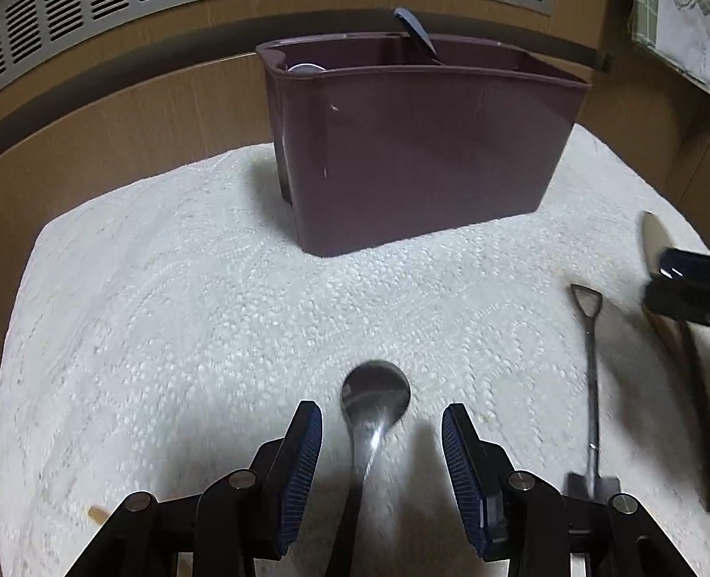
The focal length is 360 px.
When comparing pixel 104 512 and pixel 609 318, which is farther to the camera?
pixel 609 318

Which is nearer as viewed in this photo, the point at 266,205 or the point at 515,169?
the point at 515,169

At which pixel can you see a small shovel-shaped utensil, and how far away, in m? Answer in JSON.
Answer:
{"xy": [590, 384], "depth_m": 0.145}

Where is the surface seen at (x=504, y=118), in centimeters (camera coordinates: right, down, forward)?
(7.6, -9.0, 16.2)

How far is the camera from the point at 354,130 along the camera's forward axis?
0.145 m

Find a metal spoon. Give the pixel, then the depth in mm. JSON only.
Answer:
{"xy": [373, 408], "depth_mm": 141}

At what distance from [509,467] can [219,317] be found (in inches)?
5.68

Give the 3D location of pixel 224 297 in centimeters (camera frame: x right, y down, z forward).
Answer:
(-6.8, 0.4, 17.8)

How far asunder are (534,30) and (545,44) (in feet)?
0.092

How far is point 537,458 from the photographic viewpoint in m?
0.123

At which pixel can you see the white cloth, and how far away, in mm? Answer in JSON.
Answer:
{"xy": [174, 302], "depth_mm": 175}

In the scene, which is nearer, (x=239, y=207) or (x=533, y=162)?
(x=533, y=162)

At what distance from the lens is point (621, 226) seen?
22.9 cm

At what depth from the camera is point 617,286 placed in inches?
7.40

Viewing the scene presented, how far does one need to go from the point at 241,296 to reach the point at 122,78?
209 mm

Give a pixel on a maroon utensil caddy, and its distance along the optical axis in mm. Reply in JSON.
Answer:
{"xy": [426, 156], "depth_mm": 167}

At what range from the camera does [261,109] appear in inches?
10.53

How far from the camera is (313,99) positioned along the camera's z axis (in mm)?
129

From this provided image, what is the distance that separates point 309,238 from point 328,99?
79 millimetres

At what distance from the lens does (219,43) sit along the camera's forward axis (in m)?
0.215

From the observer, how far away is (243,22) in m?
0.206
